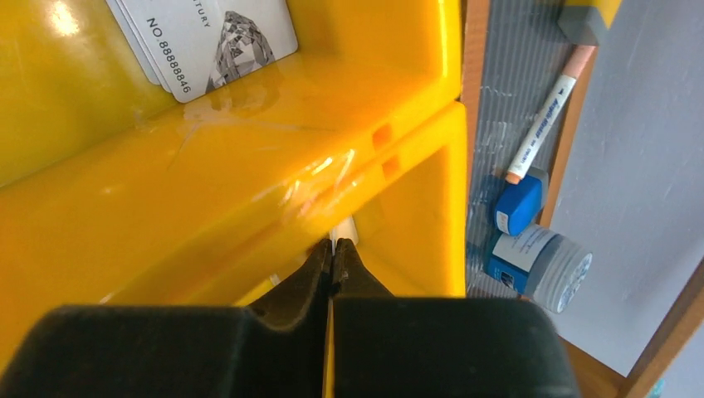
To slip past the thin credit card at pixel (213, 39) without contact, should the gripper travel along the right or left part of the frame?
right
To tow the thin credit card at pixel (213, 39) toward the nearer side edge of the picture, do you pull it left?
yes
